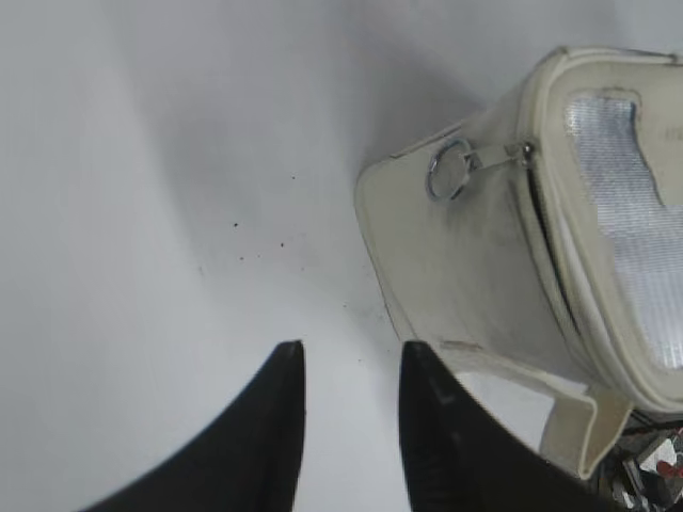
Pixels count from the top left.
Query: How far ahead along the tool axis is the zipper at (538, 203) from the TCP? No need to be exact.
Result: roughly 8 cm
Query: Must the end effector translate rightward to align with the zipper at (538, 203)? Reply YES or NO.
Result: YES
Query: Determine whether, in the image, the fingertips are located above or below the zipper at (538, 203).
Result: below
